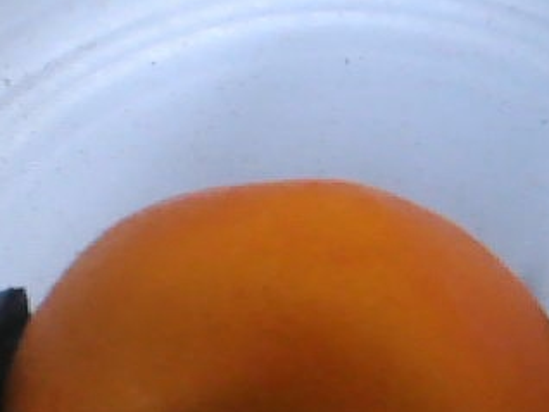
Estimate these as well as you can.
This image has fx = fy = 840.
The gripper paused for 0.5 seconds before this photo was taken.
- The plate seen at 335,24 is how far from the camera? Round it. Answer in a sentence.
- The z-distance from the camera to the plate seen at 335,24 is 18 centimetres.
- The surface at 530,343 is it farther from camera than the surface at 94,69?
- No.
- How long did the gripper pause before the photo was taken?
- It paused for 0.5 seconds.
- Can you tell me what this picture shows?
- A blurry close-up shows a smooth, rounded orange object in front of a pale surface with curved ridges, with a bit of something black at the left edge.
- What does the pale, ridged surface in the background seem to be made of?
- It looks like it could be plastic, though the blur makes it hard to be certain.
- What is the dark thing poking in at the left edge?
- Probably part of the gripper
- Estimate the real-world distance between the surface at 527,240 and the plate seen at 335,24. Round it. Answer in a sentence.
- distance from the surface at 527,240 to the plate seen at 335,24 is roughly 6 centimetres
